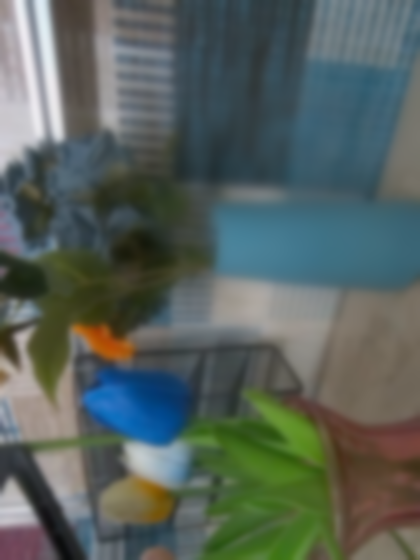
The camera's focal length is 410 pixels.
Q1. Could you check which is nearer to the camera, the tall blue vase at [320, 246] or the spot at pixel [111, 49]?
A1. tall blue vase at [320, 246]

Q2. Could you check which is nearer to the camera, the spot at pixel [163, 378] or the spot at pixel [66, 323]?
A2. spot at pixel [163, 378]

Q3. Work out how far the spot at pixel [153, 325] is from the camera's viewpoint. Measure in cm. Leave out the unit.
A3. 67.6

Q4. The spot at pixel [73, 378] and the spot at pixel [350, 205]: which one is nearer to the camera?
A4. spot at pixel [350, 205]

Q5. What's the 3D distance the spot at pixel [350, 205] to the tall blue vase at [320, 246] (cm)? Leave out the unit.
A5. 5.7

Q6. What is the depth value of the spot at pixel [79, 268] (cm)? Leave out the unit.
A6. 37.2

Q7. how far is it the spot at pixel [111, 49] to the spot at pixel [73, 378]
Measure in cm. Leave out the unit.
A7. 44.9

